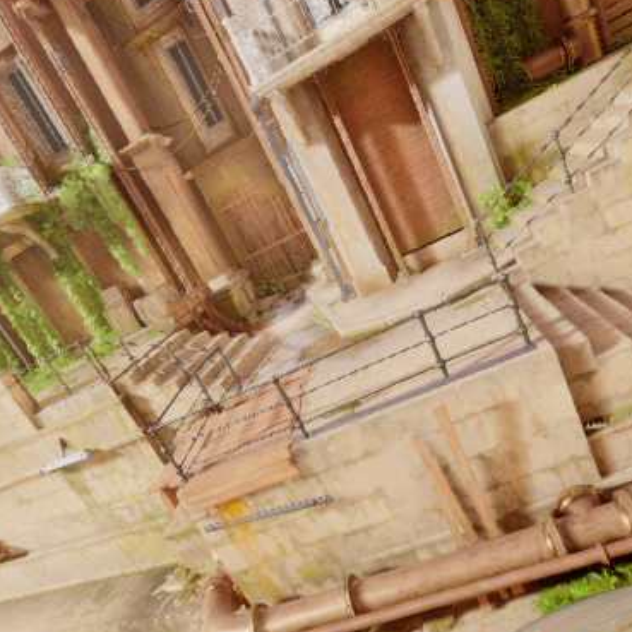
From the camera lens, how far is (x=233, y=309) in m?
15.8

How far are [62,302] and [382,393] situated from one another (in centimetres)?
1357

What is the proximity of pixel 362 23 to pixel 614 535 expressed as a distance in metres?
8.51

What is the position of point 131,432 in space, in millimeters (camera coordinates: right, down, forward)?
(-3997, 2573, 11596)

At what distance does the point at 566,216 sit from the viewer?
897cm

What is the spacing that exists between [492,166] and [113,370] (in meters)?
9.26

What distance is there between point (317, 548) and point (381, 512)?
1.13 m

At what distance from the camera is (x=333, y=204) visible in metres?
11.7

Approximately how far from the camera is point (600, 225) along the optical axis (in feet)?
29.4

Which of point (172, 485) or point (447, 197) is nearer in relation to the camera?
point (172, 485)

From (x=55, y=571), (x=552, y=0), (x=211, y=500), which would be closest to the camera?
(x=211, y=500)

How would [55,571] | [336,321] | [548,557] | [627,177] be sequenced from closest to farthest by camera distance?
[548,557] → [627,177] → [336,321] → [55,571]

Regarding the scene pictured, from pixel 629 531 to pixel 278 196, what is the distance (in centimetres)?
1349

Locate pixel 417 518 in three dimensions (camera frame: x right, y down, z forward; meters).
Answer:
(1.40, 2.82, 7.28)

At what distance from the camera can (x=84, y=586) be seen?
13415 mm

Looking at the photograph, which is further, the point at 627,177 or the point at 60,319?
the point at 60,319

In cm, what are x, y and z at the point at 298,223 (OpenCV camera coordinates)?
(-52, -270, 1729)

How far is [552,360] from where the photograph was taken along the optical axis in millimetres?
6467

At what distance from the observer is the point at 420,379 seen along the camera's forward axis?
732 centimetres

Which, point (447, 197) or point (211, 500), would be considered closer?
point (211, 500)

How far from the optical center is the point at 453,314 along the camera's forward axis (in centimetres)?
909

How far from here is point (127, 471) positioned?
39.6 feet

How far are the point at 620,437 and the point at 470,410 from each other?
1.94 meters
